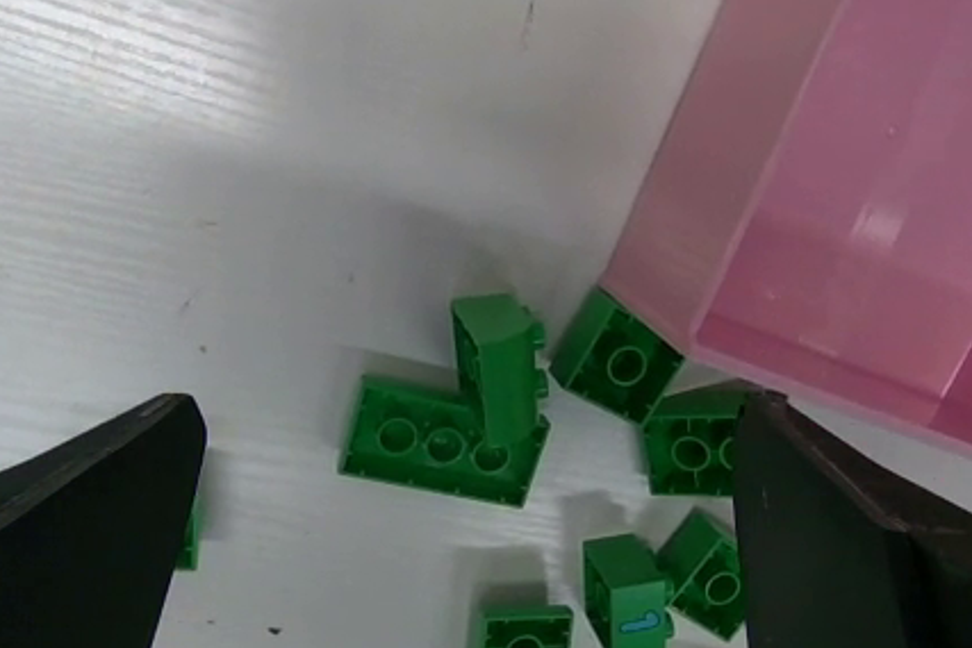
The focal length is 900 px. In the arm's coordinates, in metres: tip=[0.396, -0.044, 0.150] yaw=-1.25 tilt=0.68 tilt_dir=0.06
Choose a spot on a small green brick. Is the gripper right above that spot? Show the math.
Small green brick: at (624, 587)
Where the gripper would land: (364, 276)
Offset right in the picture ≈ 0.081 m
Offset up in the picture ≈ -0.102 m
Picture right, in the arm's axes = (cos(yaw), sin(yaw)) = (cos(-1.25), sin(-1.25)) = (0.315, -0.949)
Picture up, in the arm's axes = (-sin(yaw), cos(yaw)) = (0.949, 0.315)
Move = offset right · picture right + offset up · picture up = 0.081 · (0.315, -0.949) + (-0.102) · (0.949, 0.315) = (-0.071, -0.109) m
Target = tip + move = (0.396, -0.044) + (-0.071, -0.109) = (0.325, -0.153) m
Length of the move = √((-0.071)² + (-0.109)²) = 0.130 m
Lined up (within 0.02 m)? 0.130 ≥ 0.02, so no
